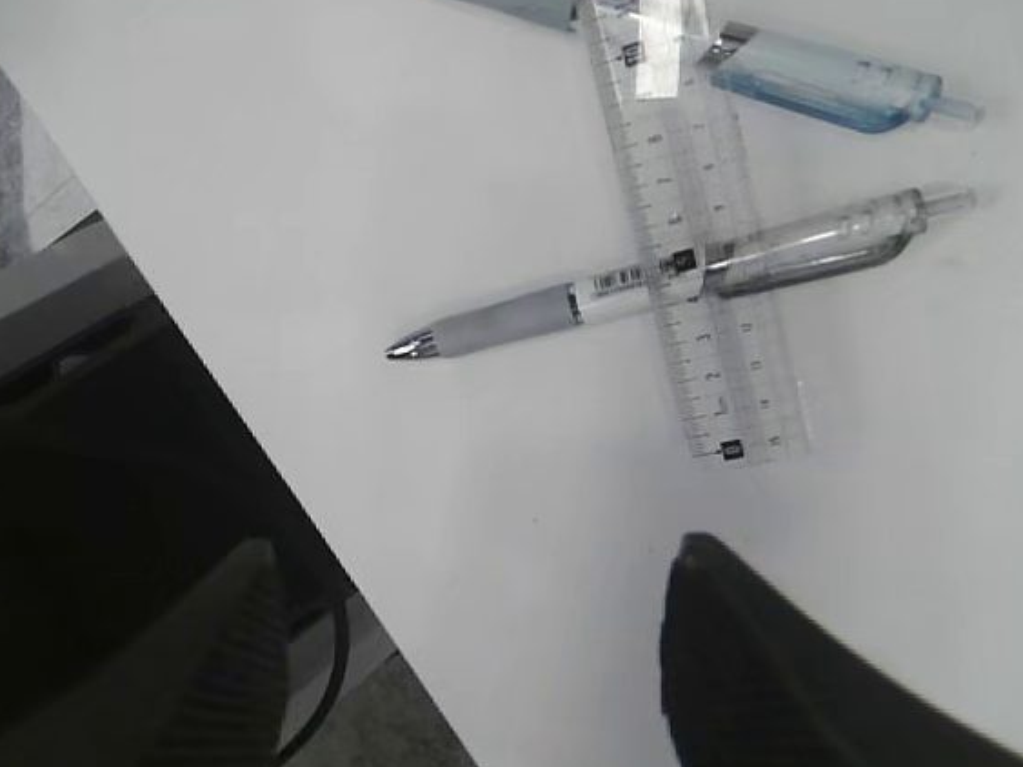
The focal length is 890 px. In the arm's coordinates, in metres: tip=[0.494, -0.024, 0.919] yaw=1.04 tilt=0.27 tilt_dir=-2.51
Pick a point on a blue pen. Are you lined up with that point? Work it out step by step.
Blue pen: at (838, 82)
Spot straight below the gripper: (573, 330)
Gap right in the picture ≈ 0.059 m
Gap up in the picture ≈ 0.062 m
Picture right, in the arm's axes = (cos(yaw), sin(yaw)) = (cos(1.04), sin(1.04)) = (0.506, 0.862)
Picture up, in the arm's axes = (-sin(yaw), cos(yaw)) = (-0.862, 0.506)
Move = gap right * picture right + gap up * picture up = 0.059 * (0.506, 0.862) + 0.062 * (-0.862, 0.506) = (-0.024, 0.082) m
Goal = tip + move = (0.494, -0.024) + (-0.024, 0.082) = (0.470, 0.058) m
Length of the move = sqrt((-0.024)^2 + 0.082^2) = 0.085 m
Lined up (within 0.02 m)? 0.085 >= 0.02, so no
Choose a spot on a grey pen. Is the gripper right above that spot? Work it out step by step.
Grey pen: at (656, 280)
Spot straight below the gripper: (573, 330)
Gap right in the picture ≈ 0.021 m
Gap up in the picture ≈ 0.014 m
Picture right, in the arm's axes = (cos(yaw), sin(yaw)) = (cos(1.04), sin(1.04)) = (0.506, 0.862)
Picture up, in the arm's axes = (-sin(yaw), cos(yaw)) = (-0.862, 0.506)
Move = gap right * picture right + gap up * picture up = 0.021 * (0.506, 0.862) + 0.014 * (-0.862, 0.506) = (-0.001, 0.025) m
Goal = tip + move = (0.494, -0.024) + (-0.001, 0.025) = (0.493, 0.001) m
Length of the move = sqrt((-0.001)^2 + 0.025^2) = 0.025 m
Lined up (within 0.02 m)? 0.025 >= 0.02, so no
